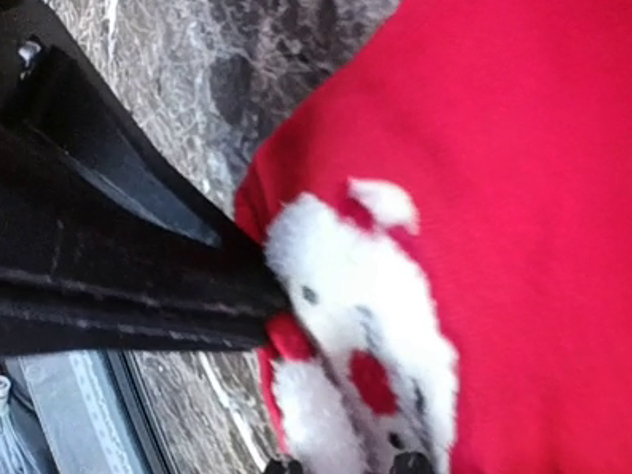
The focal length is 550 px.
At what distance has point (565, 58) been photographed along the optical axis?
0.051m

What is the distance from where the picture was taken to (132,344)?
0.084 m

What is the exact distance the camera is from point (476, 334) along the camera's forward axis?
68 mm

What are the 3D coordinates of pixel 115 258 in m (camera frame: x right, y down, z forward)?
(-0.028, 0.003, 0.072)

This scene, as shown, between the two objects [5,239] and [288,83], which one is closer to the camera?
[5,239]

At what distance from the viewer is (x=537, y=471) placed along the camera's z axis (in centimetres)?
6.1

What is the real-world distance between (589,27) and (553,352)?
36 millimetres

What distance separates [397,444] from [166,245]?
49 millimetres

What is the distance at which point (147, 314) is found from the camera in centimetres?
8.3

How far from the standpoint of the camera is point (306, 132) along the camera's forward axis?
0.087 metres

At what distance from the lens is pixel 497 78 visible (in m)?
0.058

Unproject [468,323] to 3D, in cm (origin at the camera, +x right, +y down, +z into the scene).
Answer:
(2.0, 1.1, 6.9)

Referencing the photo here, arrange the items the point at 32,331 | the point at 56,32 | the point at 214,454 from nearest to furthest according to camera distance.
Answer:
1. the point at 32,331
2. the point at 56,32
3. the point at 214,454

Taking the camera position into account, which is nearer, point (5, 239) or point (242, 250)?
point (5, 239)

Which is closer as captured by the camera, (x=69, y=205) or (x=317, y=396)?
(x=69, y=205)

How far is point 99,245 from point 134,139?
0.032 m

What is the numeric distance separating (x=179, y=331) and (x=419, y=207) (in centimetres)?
4.3

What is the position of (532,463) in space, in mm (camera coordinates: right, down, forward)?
(28, 29, 61)

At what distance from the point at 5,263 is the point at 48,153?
4.1cm

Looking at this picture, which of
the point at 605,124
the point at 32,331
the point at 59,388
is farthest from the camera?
the point at 59,388

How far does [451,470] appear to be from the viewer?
0.074 meters

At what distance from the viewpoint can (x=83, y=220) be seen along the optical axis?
0.221 feet

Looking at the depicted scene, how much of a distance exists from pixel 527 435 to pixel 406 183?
1.44 inches
